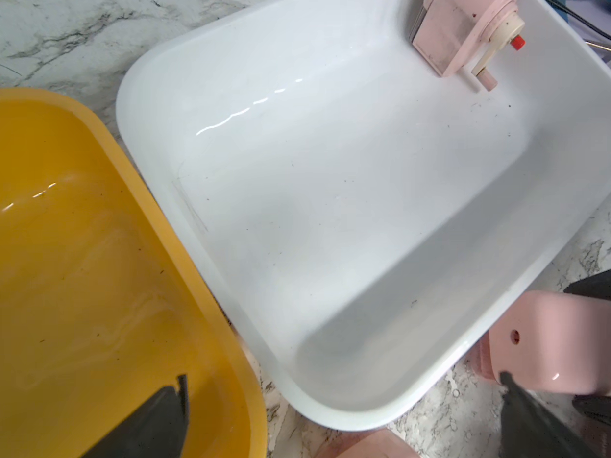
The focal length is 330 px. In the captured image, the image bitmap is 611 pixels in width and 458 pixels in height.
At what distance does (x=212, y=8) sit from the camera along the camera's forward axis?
0.30 m

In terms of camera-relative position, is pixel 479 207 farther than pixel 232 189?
Yes

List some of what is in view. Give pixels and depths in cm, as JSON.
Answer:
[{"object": "yellow box", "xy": [8, 247], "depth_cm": 23.0}]

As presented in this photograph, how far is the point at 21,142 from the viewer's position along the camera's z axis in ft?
0.69

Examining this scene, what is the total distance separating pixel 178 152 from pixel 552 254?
26.8cm

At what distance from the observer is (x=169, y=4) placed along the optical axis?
0.989 feet

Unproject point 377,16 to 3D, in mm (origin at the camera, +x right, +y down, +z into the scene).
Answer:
(68, -186, 295)

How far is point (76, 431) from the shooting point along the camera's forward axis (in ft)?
0.68

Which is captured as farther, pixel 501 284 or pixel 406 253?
pixel 406 253

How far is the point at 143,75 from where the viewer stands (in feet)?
0.67

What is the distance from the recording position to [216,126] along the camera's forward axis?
26.9 cm

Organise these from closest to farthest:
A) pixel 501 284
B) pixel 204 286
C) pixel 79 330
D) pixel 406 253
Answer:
pixel 204 286 → pixel 501 284 → pixel 79 330 → pixel 406 253

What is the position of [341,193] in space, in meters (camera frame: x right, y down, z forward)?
(0.031, -0.027, 0.264)

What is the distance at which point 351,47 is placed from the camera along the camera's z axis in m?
0.30

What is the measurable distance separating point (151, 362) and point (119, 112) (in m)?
0.14

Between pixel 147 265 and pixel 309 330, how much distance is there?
11.9cm

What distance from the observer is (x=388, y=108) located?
0.29 metres

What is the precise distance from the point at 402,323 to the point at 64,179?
258mm
